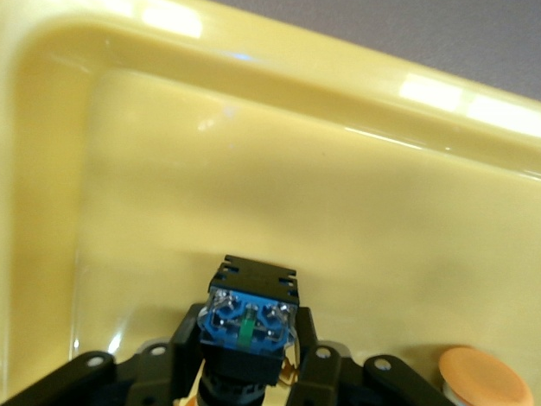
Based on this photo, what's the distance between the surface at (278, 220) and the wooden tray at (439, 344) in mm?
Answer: The camera can't see the wooden tray from here.
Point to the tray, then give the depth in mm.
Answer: (341, 185), 145 mm
